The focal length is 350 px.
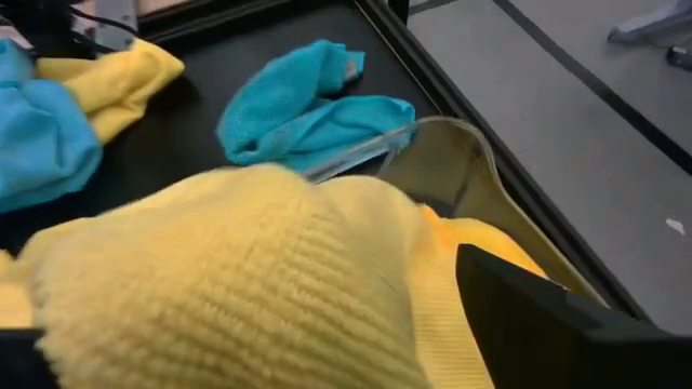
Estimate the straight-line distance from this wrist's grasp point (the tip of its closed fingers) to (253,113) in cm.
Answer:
25.6

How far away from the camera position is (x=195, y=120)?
381 millimetres

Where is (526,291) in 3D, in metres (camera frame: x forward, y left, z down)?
(0.074, -0.038, 0.020)

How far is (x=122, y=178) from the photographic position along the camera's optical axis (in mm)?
349

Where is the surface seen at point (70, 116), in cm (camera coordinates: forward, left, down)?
(33.7, 27.0, -7.9)

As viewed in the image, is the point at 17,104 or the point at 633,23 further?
the point at 633,23

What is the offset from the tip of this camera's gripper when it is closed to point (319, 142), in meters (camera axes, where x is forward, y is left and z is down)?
(0.224, 0.038, -0.071)

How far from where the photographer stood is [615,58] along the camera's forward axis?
1508 millimetres

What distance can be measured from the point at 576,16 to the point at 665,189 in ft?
3.175

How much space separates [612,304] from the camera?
0.821 feet

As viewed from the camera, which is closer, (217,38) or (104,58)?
(104,58)

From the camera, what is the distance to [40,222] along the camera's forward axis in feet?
1.087

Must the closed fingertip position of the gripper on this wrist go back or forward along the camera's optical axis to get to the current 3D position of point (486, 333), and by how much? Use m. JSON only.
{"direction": "back", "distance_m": 0.020}

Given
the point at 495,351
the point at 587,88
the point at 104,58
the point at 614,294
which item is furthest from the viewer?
the point at 587,88

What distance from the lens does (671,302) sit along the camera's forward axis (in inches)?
39.68

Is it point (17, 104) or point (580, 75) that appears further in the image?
point (580, 75)

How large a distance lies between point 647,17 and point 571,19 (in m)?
0.289

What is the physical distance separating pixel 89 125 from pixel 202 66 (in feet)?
0.471

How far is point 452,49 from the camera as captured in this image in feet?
5.329

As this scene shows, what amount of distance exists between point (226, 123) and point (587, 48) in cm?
180.3

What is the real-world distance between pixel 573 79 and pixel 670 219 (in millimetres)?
671

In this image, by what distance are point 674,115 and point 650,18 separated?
1.714ft

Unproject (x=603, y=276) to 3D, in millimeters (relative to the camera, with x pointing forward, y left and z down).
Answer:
(258, -189, 58)

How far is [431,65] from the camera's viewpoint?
0.370 meters

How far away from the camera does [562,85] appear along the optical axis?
1.453 meters

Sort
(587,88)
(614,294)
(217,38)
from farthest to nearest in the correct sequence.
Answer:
1. (587,88)
2. (217,38)
3. (614,294)

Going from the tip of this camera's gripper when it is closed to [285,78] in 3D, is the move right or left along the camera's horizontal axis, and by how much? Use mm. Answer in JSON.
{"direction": "left", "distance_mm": 69}
